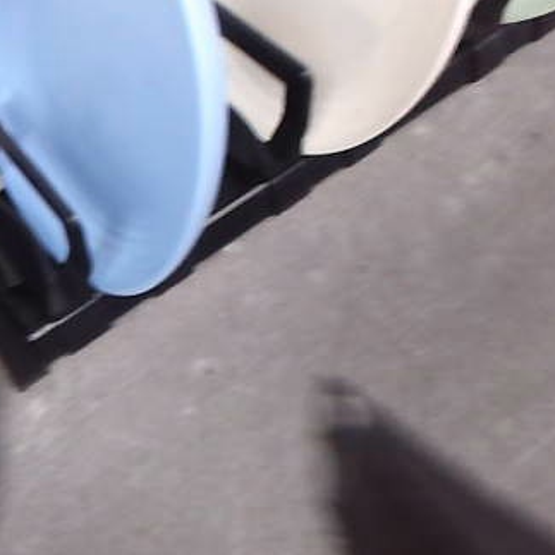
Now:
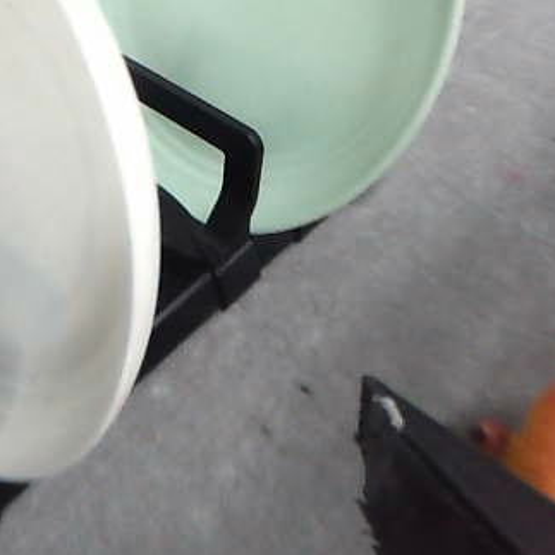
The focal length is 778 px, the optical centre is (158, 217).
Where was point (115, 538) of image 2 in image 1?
[390, 211]
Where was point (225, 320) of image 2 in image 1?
[472, 89]
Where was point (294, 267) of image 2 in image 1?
[530, 57]
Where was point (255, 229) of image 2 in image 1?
[505, 17]
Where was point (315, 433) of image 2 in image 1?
[541, 162]
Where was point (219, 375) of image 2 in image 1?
[466, 123]
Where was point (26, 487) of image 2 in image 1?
[325, 178]
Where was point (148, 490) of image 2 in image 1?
[413, 186]
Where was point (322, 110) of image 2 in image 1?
out of view
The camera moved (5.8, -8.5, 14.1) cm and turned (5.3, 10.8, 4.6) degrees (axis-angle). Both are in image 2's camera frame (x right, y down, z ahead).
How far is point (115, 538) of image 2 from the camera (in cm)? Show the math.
Same point in image 1: (390, 211)
Lens distortion: small
Corrected for the turn = (390, 211) rotated by (-5.3, -10.8, -4.6) degrees = (239, 270)
Disparity in y = 270 - 538 = -268 px
Pixels from centre = 270 - 217 = 53 px
Depth = (focal length · move down - pixels from centre · move ahead) / disparity = (778 · (-8.5) - 53 · 14.1) / (-268) = (-6613 - 747.3) / (-268) = -7360.3 / (-268) = 27.5 cm
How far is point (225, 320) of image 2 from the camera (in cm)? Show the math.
Same point in image 1: (472, 89)
Lens distortion: small
Corrected for the turn = (472, 89) rotated by (-5.3, -10.8, -4.6) degrees = (302, 150)
Disparity in y = 150 - 320 = -170 px
Pixels from centre = 150 - 217 = -67 px
Depth = (focal length · move down - pixels from centre · move ahead) / disparity = (778 · (-8.5) - (-67) · 14.1) / (-170) = (-6613 - (-944.7)) / (-170) = -5668.3 / (-170) = 33.3 cm
